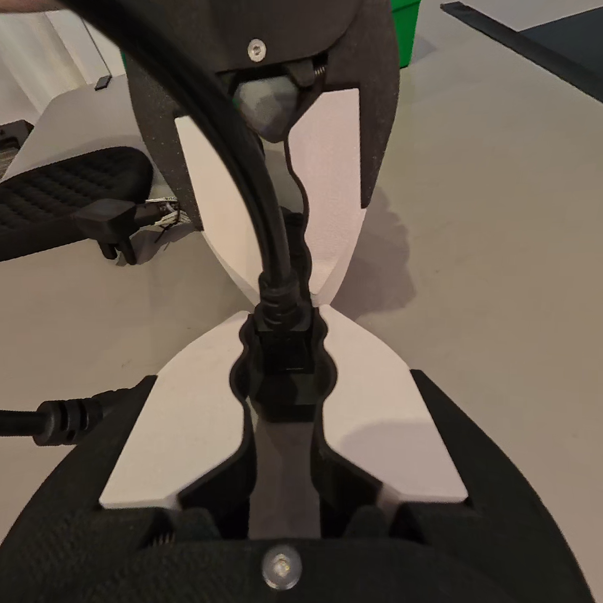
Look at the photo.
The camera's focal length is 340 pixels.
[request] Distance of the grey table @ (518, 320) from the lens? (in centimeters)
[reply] ~18.0 centimeters.
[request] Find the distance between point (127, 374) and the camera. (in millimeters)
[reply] ~198 millimeters.
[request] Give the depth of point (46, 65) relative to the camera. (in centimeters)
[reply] ~213.7 centimeters.
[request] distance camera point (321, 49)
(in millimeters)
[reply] ~118 millimeters.
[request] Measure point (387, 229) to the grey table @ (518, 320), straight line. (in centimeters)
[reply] ~9.8 centimeters.
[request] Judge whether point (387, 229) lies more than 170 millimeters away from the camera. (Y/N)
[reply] Y.
